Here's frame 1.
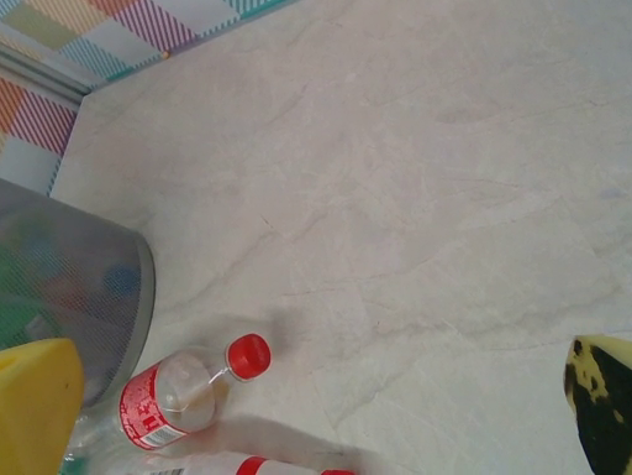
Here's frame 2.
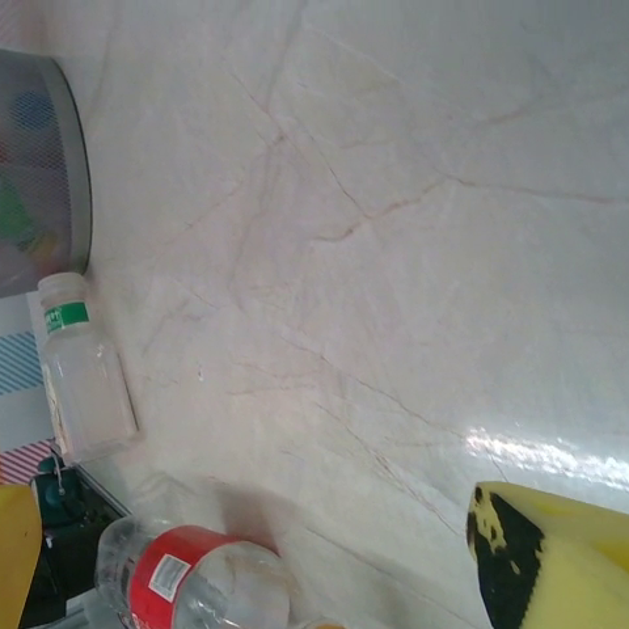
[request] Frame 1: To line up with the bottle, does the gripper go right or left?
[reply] left
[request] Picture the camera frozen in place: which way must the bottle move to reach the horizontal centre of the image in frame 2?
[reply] right
